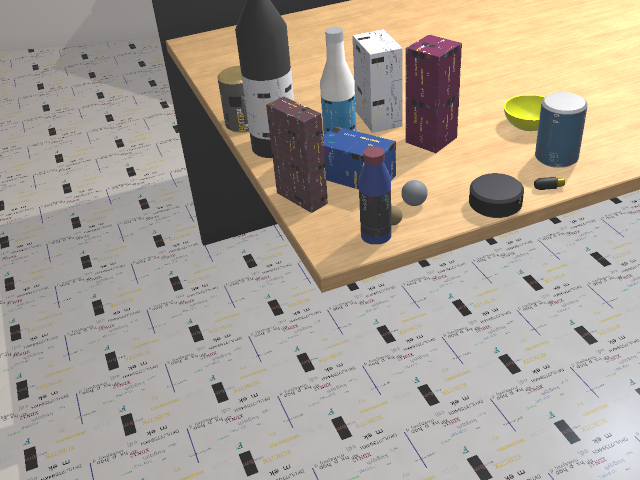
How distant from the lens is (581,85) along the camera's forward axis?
1.53 metres

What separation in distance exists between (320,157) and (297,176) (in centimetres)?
5.2

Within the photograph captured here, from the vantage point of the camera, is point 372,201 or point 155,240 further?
point 155,240

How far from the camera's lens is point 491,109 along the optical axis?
1473 mm

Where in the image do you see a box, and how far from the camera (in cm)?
(432, 92), 129.1 cm

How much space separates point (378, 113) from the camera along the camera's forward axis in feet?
4.63

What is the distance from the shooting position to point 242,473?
1.61m

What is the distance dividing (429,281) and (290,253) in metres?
0.42

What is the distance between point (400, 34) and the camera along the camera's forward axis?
1792mm

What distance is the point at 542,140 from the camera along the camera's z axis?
128.1 cm

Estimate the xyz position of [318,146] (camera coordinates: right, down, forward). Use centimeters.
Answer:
(-0.2, -14.7, 117.9)

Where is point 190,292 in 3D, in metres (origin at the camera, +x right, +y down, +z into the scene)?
(-0.359, 0.146, 2.084)

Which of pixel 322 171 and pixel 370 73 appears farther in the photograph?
pixel 370 73

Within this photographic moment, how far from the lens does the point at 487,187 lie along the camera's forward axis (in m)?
1.20

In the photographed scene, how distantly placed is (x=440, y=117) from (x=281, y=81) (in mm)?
285

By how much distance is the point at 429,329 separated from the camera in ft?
6.26

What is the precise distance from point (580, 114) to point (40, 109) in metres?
2.41

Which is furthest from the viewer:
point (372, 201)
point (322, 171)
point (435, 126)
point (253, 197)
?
point (253, 197)

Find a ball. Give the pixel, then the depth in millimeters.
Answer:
[414,193], 1205 millimeters
